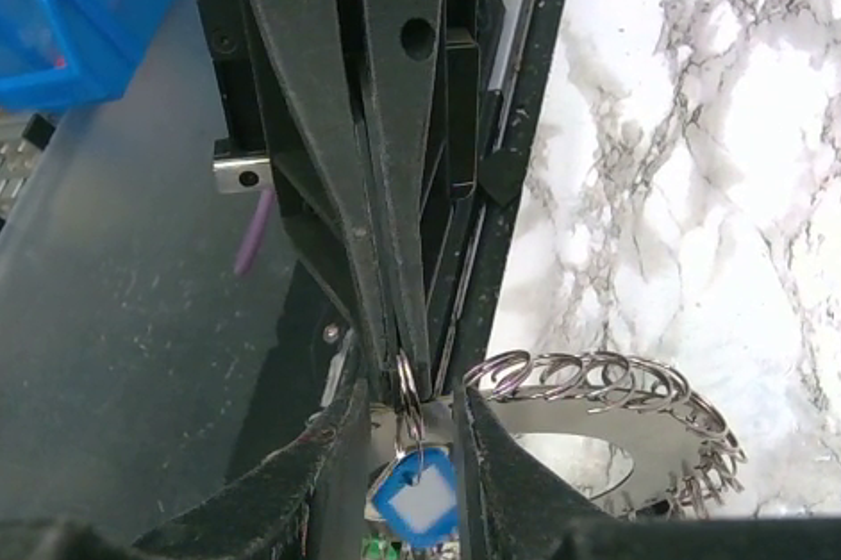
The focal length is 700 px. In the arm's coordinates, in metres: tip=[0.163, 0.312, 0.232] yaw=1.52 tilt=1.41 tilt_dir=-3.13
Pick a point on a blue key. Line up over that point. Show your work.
Blue key: at (413, 500)
Where the gripper would land: (449, 433)
Error right in the image ~ -0.012 m
Error up in the image ~ -0.013 m
Image right, in the arm's axes = (cos(yaw), sin(yaw)) = (cos(1.52), sin(1.52)) = (0.051, 0.999)
Image up, in the arm's axes = (-sin(yaw), cos(yaw)) = (-0.999, 0.051)
Move = error right * image right + error up * image up = -0.012 * (0.051, 0.999) + (-0.013) * (-0.999, 0.051) = (0.012, -0.013) m
New position = tip + move = (0.163, 0.312) + (0.012, -0.013) = (0.175, 0.299) m
Length of the move = sqrt(0.012**2 + (-0.013)**2) = 0.018 m
Lined up to begin with (within 0.02 m)? 0.018 < 0.02, so yes
